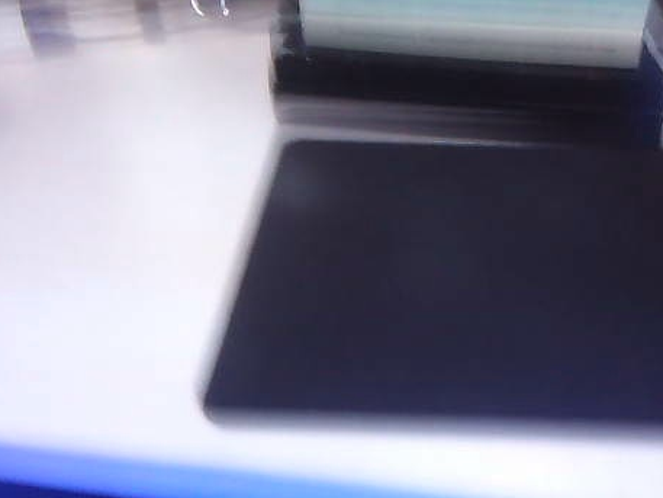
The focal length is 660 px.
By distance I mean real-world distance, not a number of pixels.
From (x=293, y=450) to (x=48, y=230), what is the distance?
0.219m

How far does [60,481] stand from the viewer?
0.270 metres

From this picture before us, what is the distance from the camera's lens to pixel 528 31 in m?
0.489

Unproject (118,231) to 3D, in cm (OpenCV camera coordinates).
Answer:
(-12.3, -1.0, 39.1)

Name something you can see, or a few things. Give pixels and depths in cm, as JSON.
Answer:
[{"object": "black mat", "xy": [480, 283], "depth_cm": 34.0}]

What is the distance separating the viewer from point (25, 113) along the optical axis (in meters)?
0.530

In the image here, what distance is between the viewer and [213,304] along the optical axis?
0.335 meters

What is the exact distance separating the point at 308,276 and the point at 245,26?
45.2 centimetres

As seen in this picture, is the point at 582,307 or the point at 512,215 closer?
the point at 582,307

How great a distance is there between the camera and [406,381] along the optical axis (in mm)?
285

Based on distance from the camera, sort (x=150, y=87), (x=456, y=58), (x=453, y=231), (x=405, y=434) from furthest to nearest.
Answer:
(x=150, y=87) > (x=456, y=58) > (x=453, y=231) > (x=405, y=434)

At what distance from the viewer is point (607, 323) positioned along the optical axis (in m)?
0.313

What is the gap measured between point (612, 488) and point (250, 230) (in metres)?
0.238

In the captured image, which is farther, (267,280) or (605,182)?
(605,182)

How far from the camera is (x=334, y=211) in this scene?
1.324 ft

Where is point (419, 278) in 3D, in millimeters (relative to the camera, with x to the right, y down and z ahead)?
(47, 15, 345)

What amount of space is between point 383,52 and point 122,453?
35.6 centimetres

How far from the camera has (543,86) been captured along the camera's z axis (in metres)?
0.480
